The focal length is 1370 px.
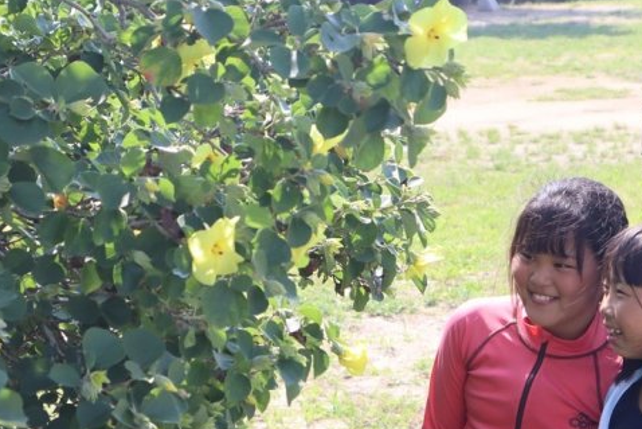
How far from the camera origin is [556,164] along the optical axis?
940 centimetres

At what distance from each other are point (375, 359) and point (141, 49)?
3.61 metres

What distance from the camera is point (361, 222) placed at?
216 cm

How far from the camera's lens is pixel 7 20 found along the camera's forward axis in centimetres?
233

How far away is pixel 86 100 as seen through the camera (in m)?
1.56

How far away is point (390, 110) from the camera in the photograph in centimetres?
150

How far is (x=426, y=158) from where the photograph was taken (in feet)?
32.5

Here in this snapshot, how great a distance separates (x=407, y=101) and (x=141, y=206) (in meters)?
0.37

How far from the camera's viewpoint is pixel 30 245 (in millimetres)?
1843

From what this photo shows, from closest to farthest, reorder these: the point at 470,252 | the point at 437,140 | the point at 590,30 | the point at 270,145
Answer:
the point at 270,145, the point at 470,252, the point at 437,140, the point at 590,30

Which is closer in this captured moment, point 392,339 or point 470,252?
point 392,339

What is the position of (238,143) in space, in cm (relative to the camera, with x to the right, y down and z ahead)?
(-11, -9, 183)

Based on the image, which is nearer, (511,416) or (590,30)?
(511,416)

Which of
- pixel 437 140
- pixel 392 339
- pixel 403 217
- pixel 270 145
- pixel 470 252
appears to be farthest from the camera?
pixel 437 140

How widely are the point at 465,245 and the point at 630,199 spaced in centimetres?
135

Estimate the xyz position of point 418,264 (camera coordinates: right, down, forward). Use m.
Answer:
(0.16, 0.08, 2.30)

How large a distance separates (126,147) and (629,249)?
75 cm

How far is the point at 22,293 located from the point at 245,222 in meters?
0.32

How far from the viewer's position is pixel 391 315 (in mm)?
5759

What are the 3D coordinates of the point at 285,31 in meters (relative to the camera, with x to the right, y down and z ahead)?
(-0.05, -0.24, 1.78)

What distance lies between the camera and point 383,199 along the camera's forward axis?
2264 millimetres

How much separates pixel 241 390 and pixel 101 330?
0.96ft

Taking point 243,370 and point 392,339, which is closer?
point 243,370
